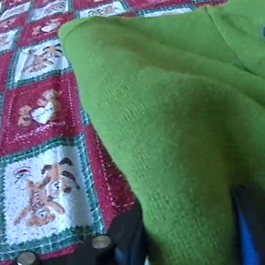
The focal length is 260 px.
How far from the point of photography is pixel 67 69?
11.35 inches

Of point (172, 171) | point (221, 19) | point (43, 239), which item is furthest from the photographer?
point (221, 19)

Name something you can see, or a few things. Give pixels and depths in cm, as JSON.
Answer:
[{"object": "small green knitted garment", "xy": [198, 110], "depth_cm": 12.1}]

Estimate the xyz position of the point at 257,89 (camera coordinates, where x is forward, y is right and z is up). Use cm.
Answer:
(16.2, 8.7, 3.0)

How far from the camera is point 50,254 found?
0.155 meters

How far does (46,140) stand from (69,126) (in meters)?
0.025

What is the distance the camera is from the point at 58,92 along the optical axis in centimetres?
26.3

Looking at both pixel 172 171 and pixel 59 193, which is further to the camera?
pixel 59 193

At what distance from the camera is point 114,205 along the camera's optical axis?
0.555 feet

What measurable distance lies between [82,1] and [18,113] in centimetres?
29.3

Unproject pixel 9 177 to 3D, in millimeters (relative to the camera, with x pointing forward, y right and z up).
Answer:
(202, -108, -38)

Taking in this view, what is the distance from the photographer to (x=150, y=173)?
0.340ft

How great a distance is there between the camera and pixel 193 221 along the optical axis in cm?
9.0

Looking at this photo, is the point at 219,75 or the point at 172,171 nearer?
the point at 172,171

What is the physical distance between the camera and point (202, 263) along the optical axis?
8.3cm

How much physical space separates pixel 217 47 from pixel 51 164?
168 millimetres

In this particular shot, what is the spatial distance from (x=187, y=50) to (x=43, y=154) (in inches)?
5.94

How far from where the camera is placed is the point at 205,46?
0.203 meters
